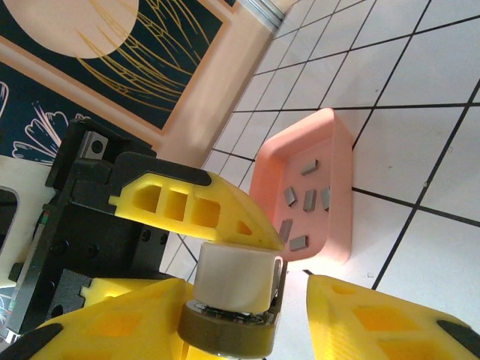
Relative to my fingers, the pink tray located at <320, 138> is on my right.
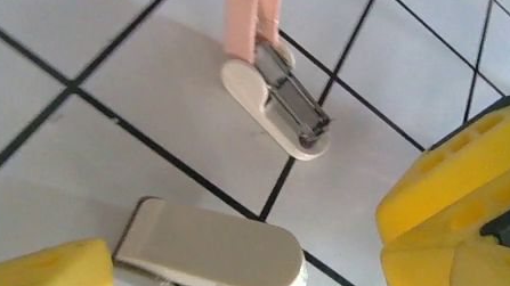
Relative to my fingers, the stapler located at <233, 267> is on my left.
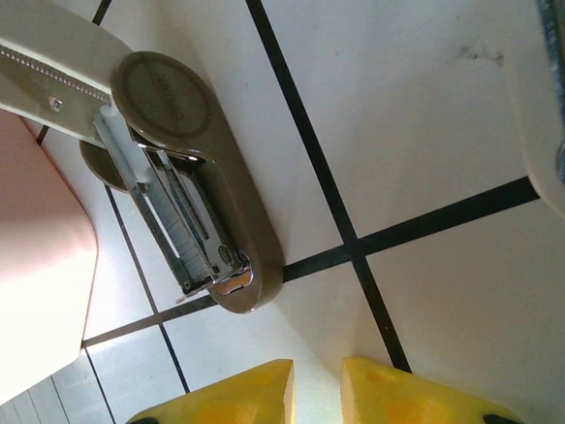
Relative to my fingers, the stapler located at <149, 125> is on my left.
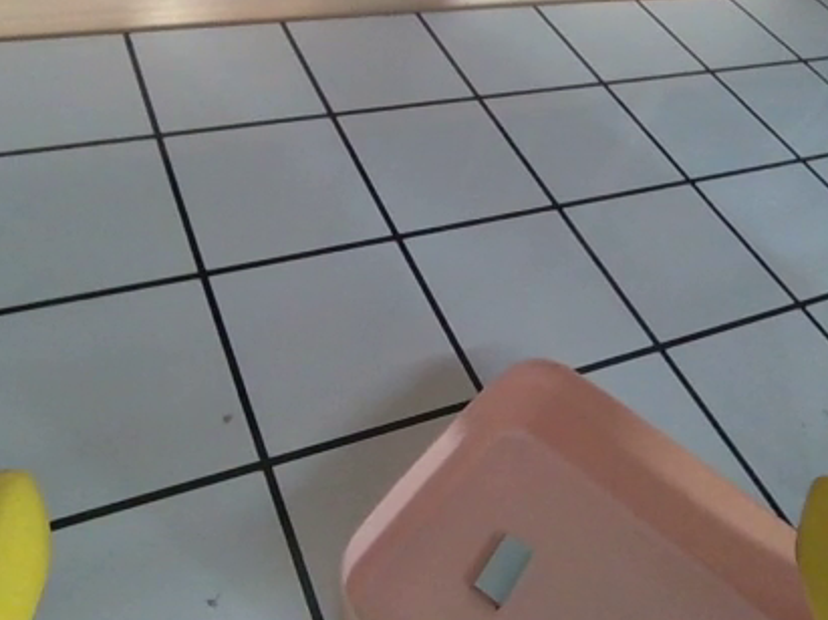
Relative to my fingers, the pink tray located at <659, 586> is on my right.
